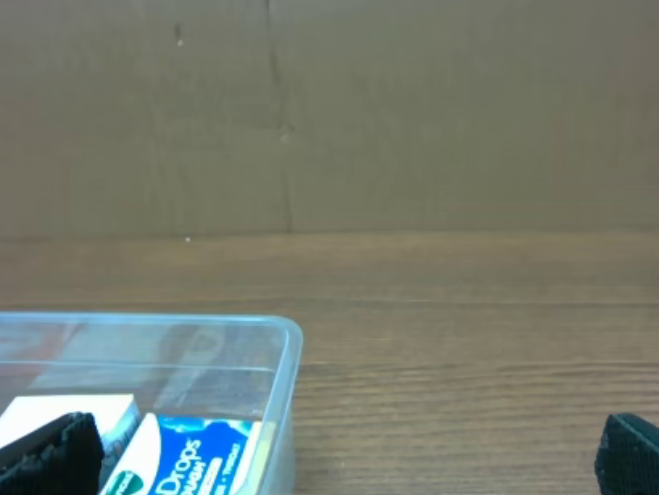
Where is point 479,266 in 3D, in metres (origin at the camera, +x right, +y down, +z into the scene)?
(0.155, 0.020, 0.535)

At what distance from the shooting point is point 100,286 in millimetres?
554

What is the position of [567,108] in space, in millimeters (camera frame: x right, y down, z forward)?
(254, -147, 548)

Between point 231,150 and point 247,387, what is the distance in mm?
356

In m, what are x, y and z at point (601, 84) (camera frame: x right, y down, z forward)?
(0.284, -0.169, 0.535)

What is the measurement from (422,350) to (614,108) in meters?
0.347

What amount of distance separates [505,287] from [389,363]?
160 mm

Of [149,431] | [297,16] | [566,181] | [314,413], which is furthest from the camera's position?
[566,181]

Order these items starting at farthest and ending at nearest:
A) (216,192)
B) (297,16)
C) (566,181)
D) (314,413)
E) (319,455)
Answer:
(216,192) > (566,181) > (297,16) > (314,413) > (319,455)

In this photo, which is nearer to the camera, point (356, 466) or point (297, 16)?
point (356, 466)

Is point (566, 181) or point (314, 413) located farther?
point (566, 181)

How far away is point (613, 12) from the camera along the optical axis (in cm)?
50.6

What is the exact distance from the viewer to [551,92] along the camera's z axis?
544 millimetres

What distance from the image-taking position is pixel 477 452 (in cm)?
32.2

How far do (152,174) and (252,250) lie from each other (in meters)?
0.152

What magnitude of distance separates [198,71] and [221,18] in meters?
0.061

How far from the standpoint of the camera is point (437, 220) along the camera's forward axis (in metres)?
0.616

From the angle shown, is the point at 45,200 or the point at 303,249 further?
the point at 45,200

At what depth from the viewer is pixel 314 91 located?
0.568 meters

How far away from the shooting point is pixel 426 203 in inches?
23.97

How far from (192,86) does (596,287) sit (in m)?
0.465

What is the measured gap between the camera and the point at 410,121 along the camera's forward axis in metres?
0.572

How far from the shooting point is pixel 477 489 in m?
0.296
